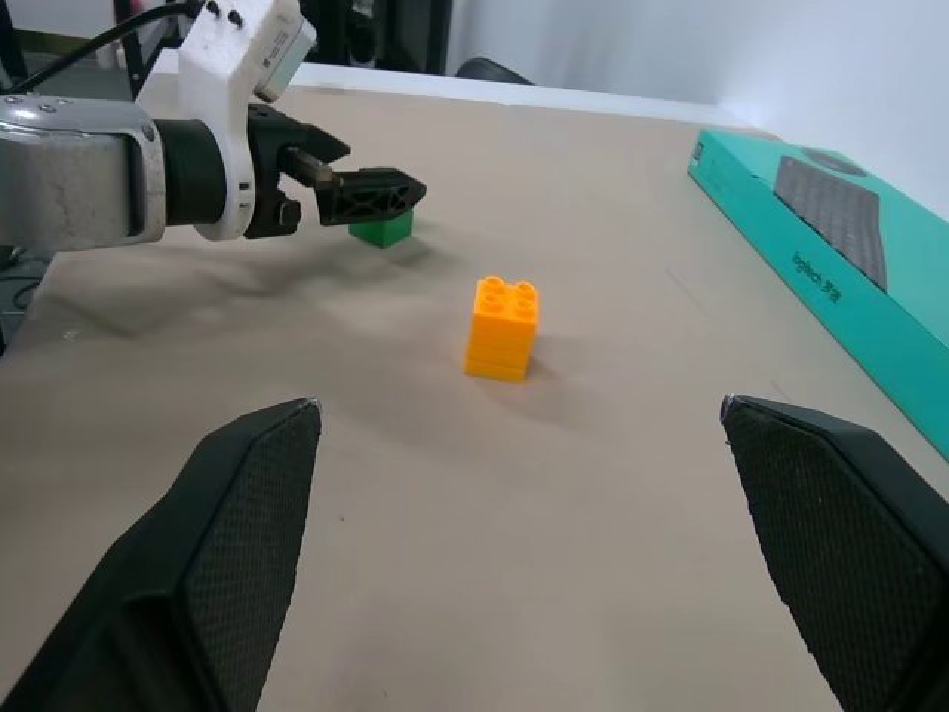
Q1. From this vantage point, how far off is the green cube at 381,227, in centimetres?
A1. 36.7 centimetres

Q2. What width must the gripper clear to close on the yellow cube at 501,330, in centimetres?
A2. 3.1 centimetres

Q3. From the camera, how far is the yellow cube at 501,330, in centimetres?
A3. 27.7 centimetres

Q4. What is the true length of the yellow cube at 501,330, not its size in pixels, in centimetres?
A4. 4.8 centimetres

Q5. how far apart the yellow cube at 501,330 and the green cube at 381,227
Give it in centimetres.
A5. 13.3 centimetres

